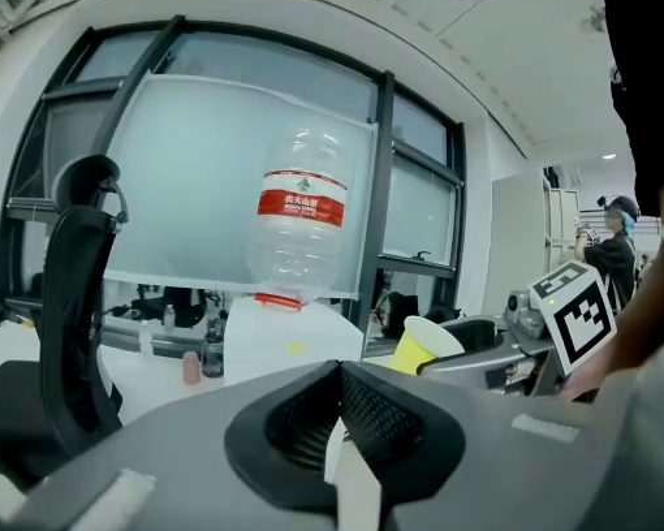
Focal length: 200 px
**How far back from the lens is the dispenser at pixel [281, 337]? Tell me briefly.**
Looks like 0.327 m.

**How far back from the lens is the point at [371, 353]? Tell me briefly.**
Looks like 1.248 m.

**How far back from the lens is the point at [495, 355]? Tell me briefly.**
Looks like 0.130 m.

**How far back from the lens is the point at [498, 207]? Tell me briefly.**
Looks like 1.205 m.

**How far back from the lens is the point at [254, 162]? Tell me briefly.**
Looks like 0.936 m.

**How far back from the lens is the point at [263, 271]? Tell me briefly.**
Looks like 0.404 m.

